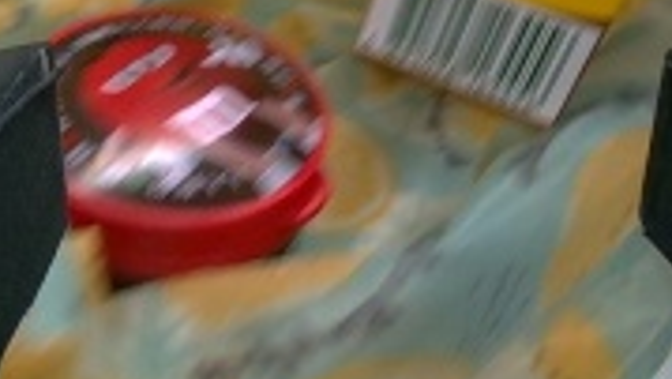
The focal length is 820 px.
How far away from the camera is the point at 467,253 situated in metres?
0.139

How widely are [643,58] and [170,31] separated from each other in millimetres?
99

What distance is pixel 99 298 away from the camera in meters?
0.133

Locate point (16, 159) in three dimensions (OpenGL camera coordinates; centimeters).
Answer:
(-3.4, 0.3, -8.5)

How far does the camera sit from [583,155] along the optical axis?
0.154m

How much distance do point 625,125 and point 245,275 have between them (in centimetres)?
7.8

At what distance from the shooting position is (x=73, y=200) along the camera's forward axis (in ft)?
0.449

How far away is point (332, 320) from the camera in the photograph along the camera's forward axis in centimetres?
13.0

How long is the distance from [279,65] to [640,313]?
0.088 meters

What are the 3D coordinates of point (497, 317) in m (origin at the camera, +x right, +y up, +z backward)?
(0.028, -0.022, -0.146)

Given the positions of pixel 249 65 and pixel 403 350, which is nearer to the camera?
pixel 403 350

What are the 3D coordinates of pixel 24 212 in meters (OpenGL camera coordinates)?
(-0.034, -0.002, -0.088)

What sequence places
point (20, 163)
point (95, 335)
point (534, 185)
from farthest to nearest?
point (534, 185) → point (95, 335) → point (20, 163)

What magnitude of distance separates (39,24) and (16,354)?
0.144 metres

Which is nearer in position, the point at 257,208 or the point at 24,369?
the point at 24,369

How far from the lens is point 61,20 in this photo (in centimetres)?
22.1

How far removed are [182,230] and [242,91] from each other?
0.115ft

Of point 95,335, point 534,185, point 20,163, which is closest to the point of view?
point 20,163

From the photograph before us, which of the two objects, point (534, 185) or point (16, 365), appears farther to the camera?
point (534, 185)

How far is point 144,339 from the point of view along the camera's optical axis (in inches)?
4.99

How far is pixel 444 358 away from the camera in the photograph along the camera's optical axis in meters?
0.139

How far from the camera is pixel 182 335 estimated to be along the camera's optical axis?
12.7cm

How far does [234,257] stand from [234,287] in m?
0.010
